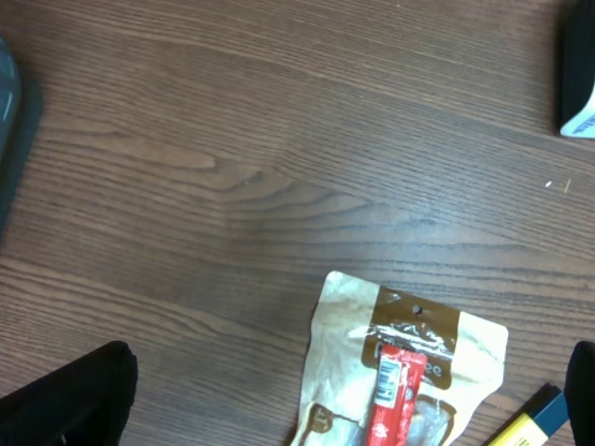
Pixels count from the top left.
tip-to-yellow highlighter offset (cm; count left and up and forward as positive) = -15, -21, 14
